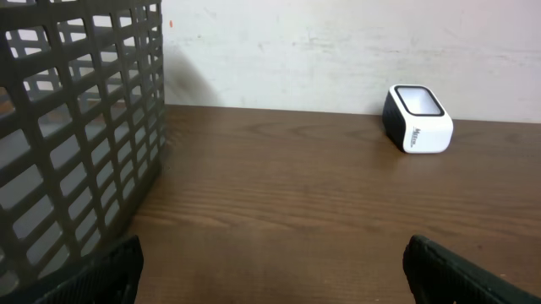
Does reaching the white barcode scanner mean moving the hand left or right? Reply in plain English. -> Right, that's it.
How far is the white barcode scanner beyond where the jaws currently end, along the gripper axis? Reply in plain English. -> The white barcode scanner is 362 mm ahead.
